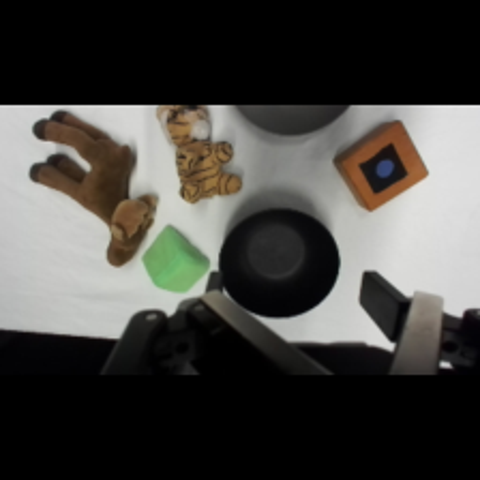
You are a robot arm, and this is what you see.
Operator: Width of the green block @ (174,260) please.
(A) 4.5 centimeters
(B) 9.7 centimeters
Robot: B
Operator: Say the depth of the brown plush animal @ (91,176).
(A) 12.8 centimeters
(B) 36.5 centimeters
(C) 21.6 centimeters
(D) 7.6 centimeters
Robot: B
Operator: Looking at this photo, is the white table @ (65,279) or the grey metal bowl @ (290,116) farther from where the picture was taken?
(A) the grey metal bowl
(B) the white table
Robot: B
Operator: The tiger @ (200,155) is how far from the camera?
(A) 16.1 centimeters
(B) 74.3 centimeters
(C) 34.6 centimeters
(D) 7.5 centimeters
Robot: C
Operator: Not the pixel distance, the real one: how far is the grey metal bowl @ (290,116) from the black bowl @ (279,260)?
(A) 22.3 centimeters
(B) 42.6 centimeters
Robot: A
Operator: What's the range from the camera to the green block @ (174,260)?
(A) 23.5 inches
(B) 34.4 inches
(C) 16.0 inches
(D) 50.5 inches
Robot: C
